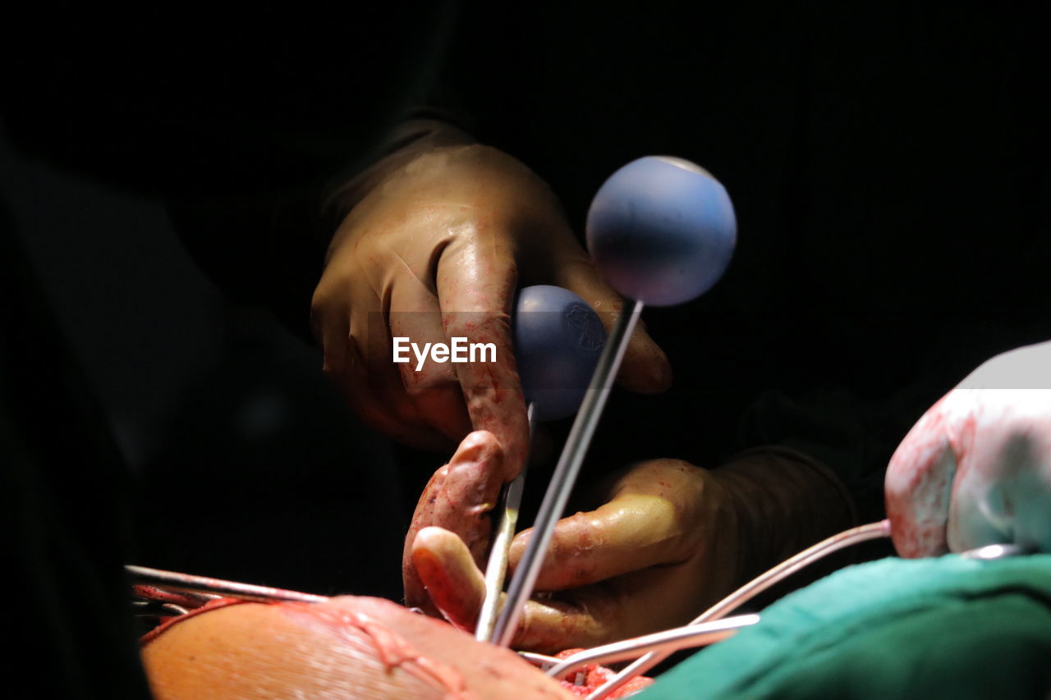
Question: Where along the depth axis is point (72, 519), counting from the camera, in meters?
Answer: 0.403 m

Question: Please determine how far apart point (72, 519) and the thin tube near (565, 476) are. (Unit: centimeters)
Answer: 21.1 cm

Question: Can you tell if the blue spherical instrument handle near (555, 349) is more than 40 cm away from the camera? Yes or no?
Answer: yes

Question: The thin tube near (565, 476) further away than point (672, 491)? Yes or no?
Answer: no

